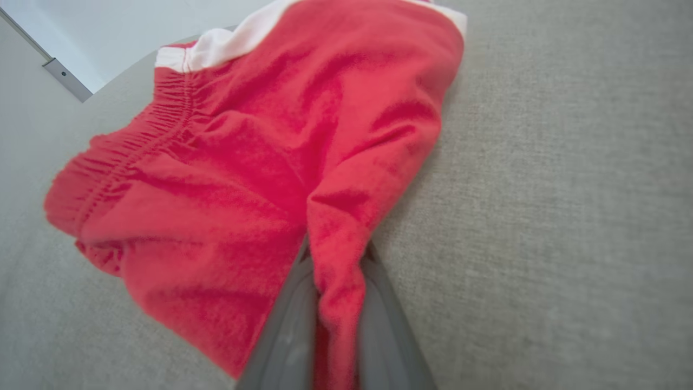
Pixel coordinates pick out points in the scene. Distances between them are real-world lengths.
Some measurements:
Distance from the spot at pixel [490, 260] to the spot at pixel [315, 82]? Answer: ~102 mm
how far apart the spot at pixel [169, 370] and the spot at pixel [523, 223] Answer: ~142 mm
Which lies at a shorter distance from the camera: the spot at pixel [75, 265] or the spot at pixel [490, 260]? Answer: The spot at pixel [490, 260]
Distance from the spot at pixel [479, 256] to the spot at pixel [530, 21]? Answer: ~146 mm
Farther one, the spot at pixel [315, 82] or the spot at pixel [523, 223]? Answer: The spot at pixel [315, 82]
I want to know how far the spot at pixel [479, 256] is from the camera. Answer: ~85 mm
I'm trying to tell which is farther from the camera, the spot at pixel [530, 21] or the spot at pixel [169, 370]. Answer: The spot at pixel [530, 21]
